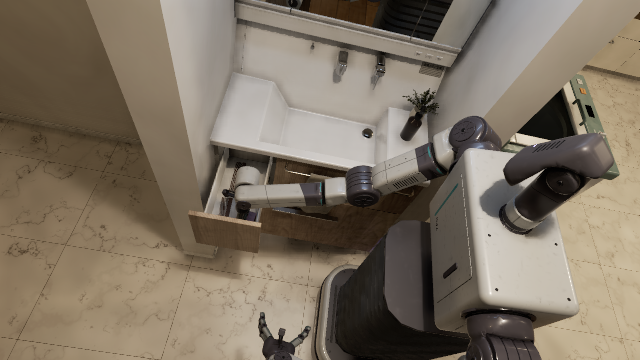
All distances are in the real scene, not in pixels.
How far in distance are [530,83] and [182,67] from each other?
0.870m

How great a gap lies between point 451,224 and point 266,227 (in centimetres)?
118.7

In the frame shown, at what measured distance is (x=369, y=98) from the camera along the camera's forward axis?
4.882 feet

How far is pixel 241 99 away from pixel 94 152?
119.9cm

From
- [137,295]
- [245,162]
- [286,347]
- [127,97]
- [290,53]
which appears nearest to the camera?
[127,97]

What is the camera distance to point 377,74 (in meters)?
1.353

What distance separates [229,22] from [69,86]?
1.073 meters

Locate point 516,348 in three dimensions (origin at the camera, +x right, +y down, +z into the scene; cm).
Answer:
(34.4, 29.5, 64.7)

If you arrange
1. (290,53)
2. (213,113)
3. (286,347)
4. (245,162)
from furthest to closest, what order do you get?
1. (245,162)
2. (290,53)
3. (213,113)
4. (286,347)

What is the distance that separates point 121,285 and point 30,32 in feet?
3.821

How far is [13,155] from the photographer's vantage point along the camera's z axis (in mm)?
1983

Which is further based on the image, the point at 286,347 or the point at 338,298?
the point at 338,298

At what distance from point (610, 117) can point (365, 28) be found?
9.427 ft

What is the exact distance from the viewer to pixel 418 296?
1.011 m

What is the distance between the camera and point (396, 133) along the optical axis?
4.724ft

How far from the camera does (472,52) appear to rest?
1.237 m

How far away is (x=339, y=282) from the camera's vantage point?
168.7 centimetres

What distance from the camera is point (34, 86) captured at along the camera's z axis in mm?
1827

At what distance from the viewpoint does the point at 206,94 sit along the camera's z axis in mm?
1124

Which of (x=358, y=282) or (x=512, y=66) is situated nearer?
(x=512, y=66)

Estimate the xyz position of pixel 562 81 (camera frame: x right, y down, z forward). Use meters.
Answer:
(0.617, -0.250, 0.940)

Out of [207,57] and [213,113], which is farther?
[213,113]

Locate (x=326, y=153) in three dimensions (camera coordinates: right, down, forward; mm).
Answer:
(25, -104, 1450)
